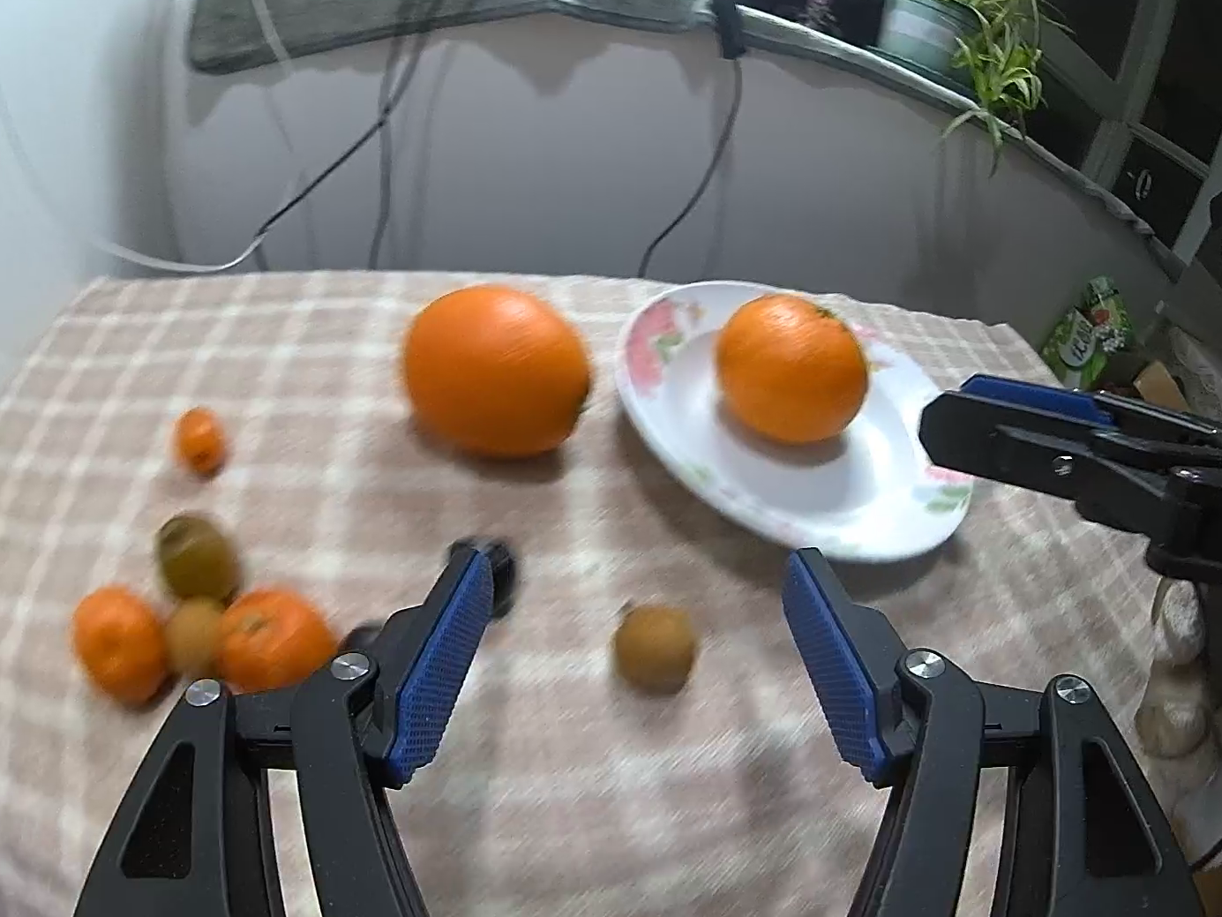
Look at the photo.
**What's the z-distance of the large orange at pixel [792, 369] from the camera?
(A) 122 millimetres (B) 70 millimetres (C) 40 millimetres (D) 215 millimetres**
(D) 215 millimetres

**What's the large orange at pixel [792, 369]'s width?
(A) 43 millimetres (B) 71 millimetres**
(B) 71 millimetres

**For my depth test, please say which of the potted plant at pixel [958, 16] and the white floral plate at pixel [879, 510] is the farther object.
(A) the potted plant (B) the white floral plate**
(A) the potted plant

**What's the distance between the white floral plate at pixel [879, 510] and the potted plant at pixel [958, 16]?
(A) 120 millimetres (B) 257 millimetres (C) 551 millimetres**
(C) 551 millimetres

